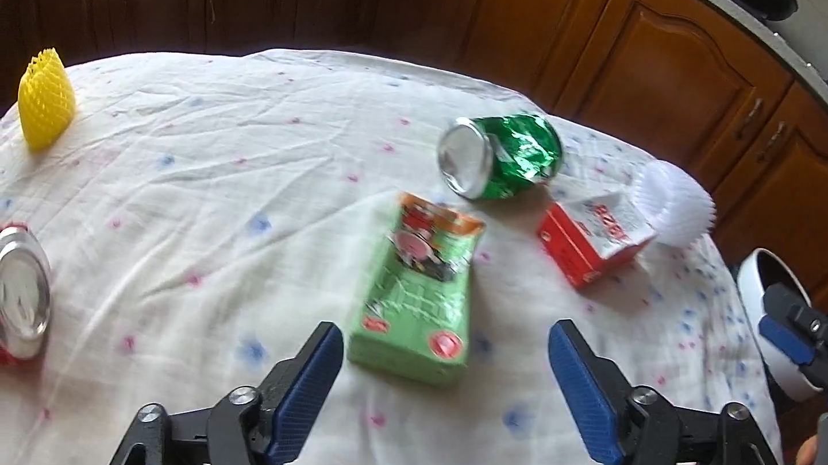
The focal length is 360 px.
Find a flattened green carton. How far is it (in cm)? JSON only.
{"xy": [417, 293], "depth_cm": 14.5}
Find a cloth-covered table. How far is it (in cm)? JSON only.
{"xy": [201, 178], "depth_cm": 17.8}
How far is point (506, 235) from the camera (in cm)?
21.7
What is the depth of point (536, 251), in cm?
21.5
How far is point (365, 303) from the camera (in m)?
0.131
